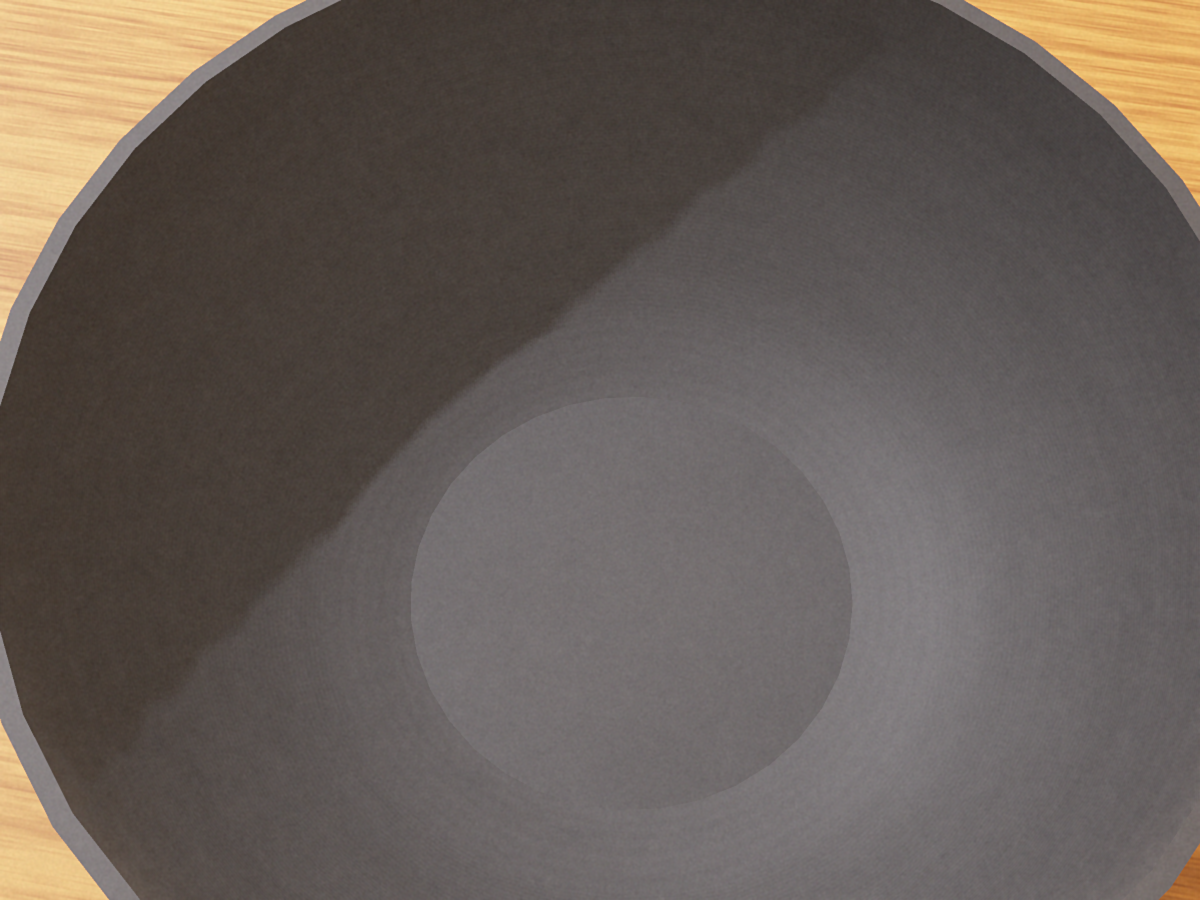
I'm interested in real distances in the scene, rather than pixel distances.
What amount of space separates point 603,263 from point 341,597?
76mm

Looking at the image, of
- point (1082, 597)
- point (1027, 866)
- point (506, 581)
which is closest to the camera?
point (1027, 866)

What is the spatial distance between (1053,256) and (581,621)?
0.10 m

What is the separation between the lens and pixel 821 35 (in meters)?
0.32

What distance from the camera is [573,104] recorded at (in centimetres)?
33.1

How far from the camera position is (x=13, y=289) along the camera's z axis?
357 mm

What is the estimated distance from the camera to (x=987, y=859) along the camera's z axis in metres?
0.28

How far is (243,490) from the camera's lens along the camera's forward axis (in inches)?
12.53

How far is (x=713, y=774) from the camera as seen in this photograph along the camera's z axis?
0.31 metres

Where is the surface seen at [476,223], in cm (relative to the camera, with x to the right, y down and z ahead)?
(-2.2, -4.0, 33.7)

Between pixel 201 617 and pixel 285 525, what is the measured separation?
0.02 m

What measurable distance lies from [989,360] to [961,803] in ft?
0.25

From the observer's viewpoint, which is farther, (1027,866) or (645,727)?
(645,727)

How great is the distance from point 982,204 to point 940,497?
5.0cm

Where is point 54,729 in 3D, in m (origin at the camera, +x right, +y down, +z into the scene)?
(-0.075, 0.039, 0.261)

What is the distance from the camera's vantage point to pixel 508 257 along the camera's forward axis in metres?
0.34

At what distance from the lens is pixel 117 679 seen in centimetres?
28.5

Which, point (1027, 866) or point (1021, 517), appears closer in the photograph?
point (1027, 866)

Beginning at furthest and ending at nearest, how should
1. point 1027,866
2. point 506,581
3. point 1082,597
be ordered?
point 506,581
point 1082,597
point 1027,866

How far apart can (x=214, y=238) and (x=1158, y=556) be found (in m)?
0.16

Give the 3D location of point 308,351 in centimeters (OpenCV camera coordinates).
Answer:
(-5.1, -1.7, 32.8)

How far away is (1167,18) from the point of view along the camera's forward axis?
14.93 inches
